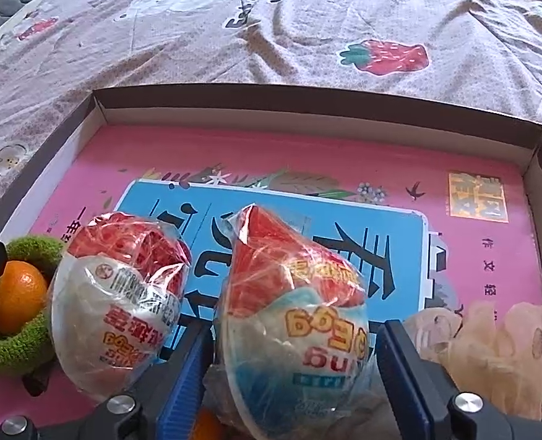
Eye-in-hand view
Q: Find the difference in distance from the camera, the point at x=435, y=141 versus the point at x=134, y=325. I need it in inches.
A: 3.2
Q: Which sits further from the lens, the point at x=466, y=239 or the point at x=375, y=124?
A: point at x=375, y=124
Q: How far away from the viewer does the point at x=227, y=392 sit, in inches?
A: 4.1
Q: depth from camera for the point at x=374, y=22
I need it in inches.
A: 12.2
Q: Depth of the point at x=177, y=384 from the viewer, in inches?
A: 3.3
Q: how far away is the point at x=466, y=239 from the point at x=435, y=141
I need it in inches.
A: 2.5
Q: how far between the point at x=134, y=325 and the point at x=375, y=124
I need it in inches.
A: 6.4
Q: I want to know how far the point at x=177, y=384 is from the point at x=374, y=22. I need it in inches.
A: 13.3
